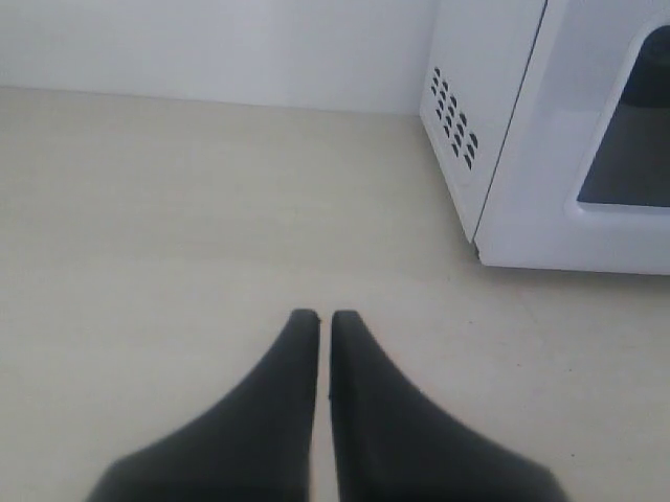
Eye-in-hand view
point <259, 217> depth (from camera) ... 46 cm
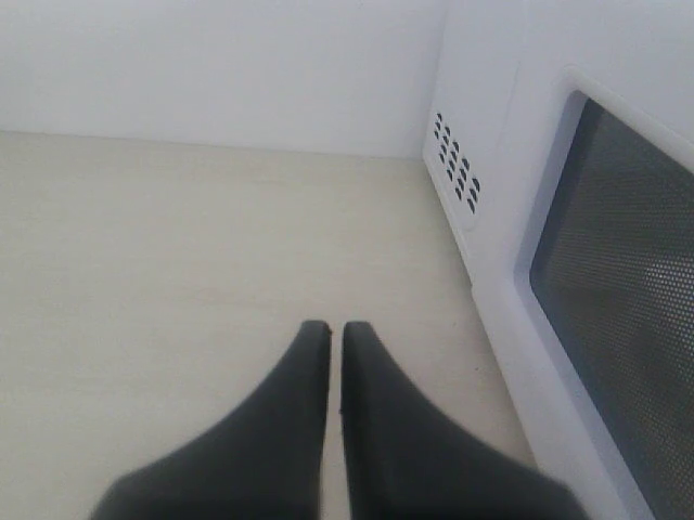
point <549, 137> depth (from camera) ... 32 cm
